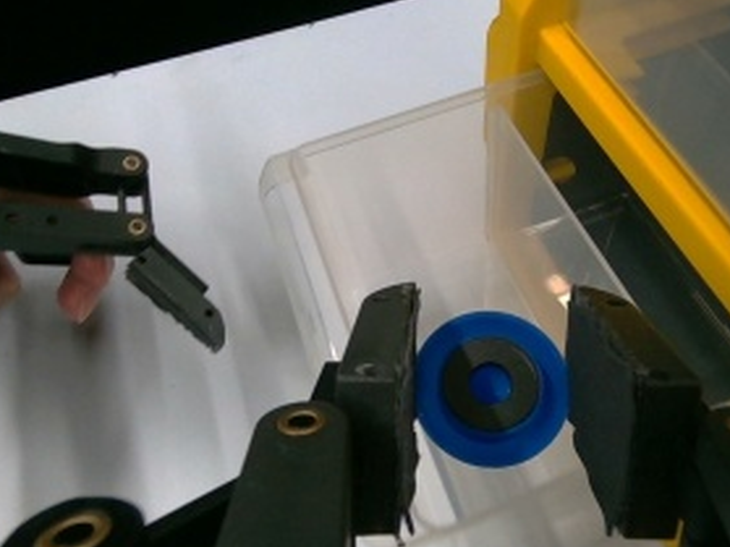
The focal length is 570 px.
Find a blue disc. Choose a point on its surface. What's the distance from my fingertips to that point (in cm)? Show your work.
Where the fingertips would meet: at (481, 321), depth ≈ 11.2 cm
Blue disc: at (503, 446), depth ≈ 8.4 cm
Forward = object depth − fingertip depth = 8.4 − 11.2 = -2.8 cm
Right of the fingertips ≈ 0.1 cm
Down from the fingertips ≈ 1.7 cm
Total distance = √(forward² + right² + down²) = √((-2.8)² + 0.1² + 1.7²) = 3.3 cm
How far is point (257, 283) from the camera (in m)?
0.272
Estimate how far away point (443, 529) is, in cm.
11.8
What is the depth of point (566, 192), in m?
0.260
